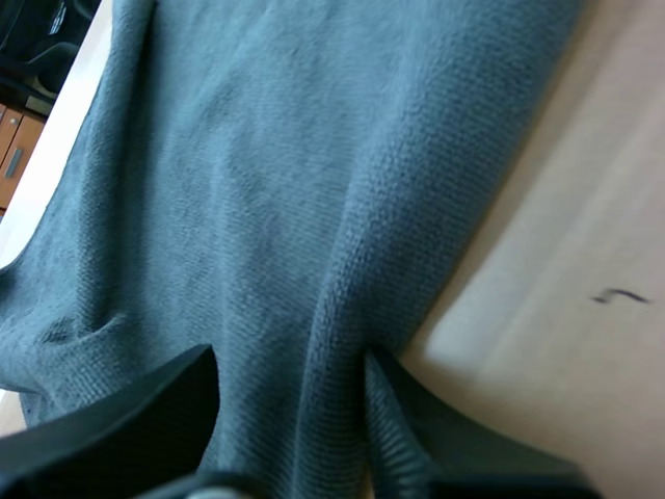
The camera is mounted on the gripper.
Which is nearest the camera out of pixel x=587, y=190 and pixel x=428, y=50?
pixel x=587, y=190

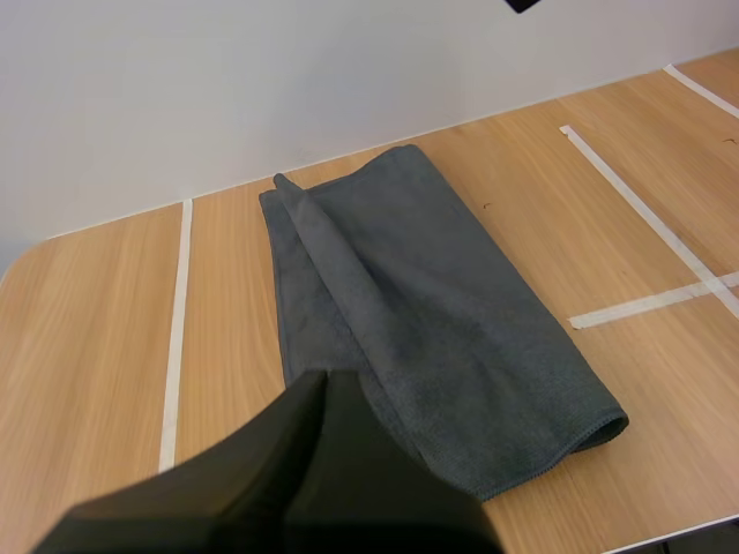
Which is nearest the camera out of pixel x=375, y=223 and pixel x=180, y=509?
pixel x=180, y=509

